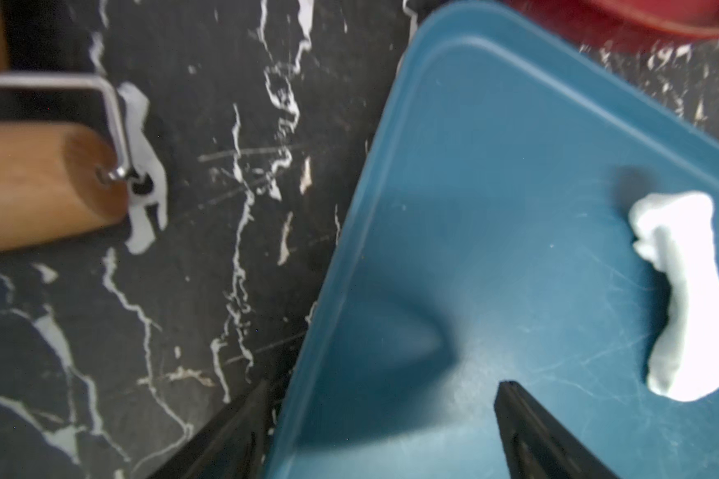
In the frame, is the dough to the right or to the left of the rolling pin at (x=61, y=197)?
(1) right (2) left
Answer: (1)
To reach where the dough sits, must the rolling pin move closer to the camera or farther from the camera?
(1) farther (2) closer
Answer: (1)
